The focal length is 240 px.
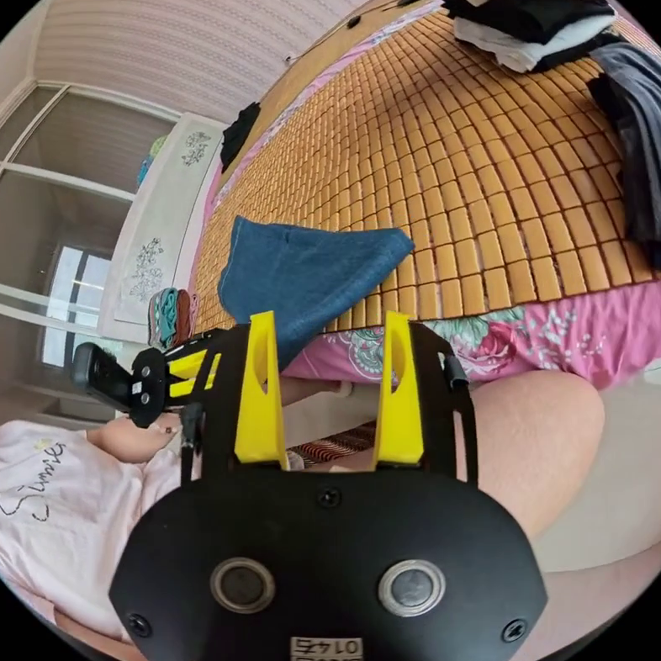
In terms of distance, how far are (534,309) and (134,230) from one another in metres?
1.938

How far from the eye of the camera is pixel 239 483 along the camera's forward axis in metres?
0.049

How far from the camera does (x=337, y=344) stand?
353 millimetres

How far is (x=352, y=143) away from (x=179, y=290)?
1008mm

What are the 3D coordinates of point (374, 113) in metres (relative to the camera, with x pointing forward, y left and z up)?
(0.349, -0.091, 0.436)

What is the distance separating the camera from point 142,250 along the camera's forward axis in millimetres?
1228

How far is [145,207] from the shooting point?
1212 millimetres

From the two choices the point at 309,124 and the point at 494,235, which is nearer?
the point at 494,235

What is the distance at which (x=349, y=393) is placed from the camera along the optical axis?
1.027 metres

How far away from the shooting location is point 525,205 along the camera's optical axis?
169 mm

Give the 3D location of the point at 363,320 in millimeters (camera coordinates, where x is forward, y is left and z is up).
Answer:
(314, -44, 13)

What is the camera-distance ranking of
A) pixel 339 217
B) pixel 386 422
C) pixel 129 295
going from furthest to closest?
1. pixel 129 295
2. pixel 339 217
3. pixel 386 422

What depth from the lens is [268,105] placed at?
3.420 ft

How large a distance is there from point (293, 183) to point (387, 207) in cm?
36.8

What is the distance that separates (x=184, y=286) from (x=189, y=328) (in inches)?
20.50

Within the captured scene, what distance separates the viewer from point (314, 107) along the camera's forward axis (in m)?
0.554

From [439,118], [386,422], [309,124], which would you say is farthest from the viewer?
[309,124]

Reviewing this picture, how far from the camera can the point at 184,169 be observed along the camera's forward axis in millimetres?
1356

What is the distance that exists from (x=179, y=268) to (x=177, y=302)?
57.4cm

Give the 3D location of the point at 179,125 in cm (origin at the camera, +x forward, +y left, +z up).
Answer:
(128.0, 130.7, 171.2)

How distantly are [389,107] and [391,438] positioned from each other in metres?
0.537

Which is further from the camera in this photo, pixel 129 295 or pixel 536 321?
pixel 129 295

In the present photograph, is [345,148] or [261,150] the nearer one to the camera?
[345,148]
